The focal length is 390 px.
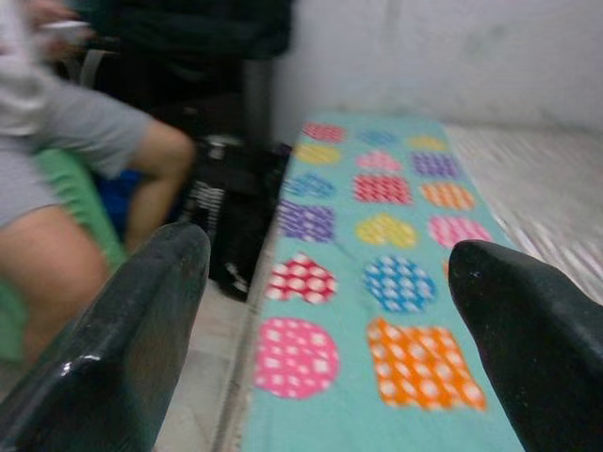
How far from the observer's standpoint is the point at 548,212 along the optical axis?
85.8cm

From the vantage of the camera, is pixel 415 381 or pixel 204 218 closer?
pixel 415 381

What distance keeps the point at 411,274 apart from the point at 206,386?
1.853 feet

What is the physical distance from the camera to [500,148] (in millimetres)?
1177

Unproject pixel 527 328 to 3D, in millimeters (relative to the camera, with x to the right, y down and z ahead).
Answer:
(41, 19, 71)

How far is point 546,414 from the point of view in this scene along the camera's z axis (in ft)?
0.216

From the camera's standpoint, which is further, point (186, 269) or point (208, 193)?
point (208, 193)

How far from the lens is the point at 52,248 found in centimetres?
56.4

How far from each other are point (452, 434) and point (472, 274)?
41.7 centimetres

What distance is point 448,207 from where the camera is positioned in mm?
853

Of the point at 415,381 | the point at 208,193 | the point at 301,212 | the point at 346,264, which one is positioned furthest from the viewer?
the point at 208,193

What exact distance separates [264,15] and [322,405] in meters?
0.874

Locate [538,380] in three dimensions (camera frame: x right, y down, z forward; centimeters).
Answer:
(4.1, 2.8, 6.8)

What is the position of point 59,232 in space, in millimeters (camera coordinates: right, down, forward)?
(-382, 10, 587)

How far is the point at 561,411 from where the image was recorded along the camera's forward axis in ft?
0.206

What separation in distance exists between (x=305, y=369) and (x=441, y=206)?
52.8 cm

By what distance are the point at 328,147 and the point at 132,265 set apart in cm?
105.6

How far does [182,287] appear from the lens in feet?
0.264

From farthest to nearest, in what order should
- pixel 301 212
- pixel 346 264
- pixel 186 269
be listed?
pixel 301 212 > pixel 346 264 > pixel 186 269

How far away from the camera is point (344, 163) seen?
1.016 metres

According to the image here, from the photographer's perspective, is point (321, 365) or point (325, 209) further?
point (325, 209)

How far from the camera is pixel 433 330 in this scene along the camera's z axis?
1.813 ft

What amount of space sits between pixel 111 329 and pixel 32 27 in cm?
94.6
